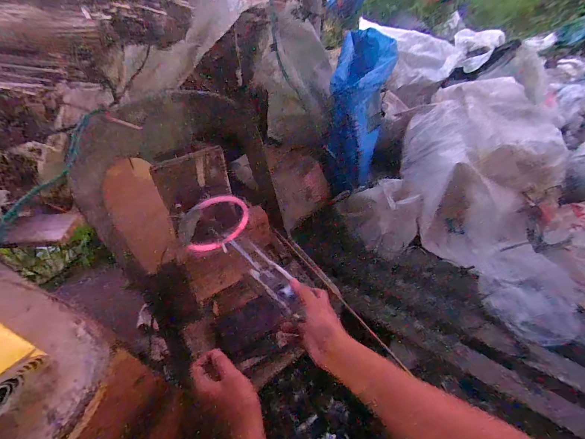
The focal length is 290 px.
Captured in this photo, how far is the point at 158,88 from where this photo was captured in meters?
0.69

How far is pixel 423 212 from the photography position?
108.5 cm

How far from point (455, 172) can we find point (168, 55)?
950mm

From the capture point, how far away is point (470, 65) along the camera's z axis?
1.72 m

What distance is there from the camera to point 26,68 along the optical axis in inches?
22.19

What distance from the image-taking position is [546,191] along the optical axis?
41.08 inches

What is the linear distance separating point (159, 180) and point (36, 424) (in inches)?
16.39

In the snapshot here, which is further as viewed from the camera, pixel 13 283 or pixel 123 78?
pixel 123 78

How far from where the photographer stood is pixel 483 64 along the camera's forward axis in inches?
62.02

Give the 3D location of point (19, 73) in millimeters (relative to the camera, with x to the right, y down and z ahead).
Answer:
(-527, -282, 558)

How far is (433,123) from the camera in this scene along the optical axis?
120.4cm

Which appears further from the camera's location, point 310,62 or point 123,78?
point 310,62

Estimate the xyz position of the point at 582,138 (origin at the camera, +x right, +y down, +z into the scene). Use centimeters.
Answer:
(173.8, -48.3, 172.9)

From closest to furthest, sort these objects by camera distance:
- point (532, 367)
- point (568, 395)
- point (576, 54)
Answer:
1. point (568, 395)
2. point (532, 367)
3. point (576, 54)

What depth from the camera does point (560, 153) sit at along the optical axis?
96.2 cm

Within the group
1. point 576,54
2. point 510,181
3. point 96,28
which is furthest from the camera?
point 576,54

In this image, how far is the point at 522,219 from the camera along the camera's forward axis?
108.0 centimetres

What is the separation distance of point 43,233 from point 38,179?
120 mm

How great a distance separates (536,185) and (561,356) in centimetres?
55.7

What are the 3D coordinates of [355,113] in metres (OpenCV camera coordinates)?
(0.219, -0.368, 1.005)

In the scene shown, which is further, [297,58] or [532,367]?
[297,58]

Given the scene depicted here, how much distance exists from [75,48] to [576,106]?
2.25m

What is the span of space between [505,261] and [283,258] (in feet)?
2.88
